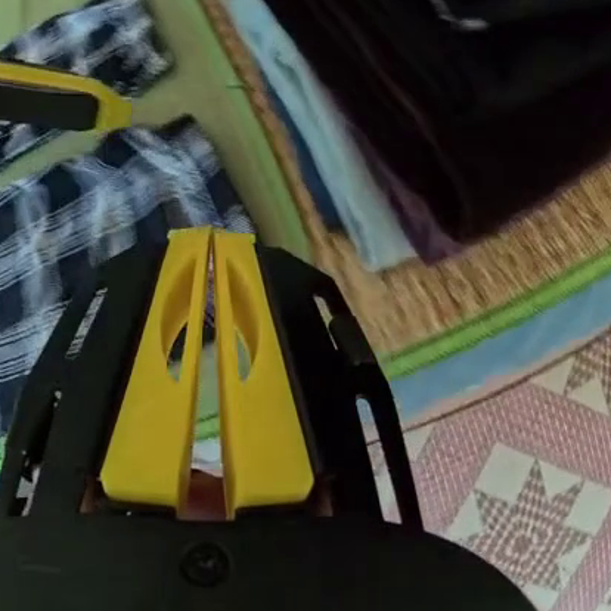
* **measured depth of pixel column 124, row 163:** 10.0 inches
* **measured depth of pixel column 337, row 220:** 8.8 inches
* **measured depth of pixel column 498, row 459:** 26.1 inches
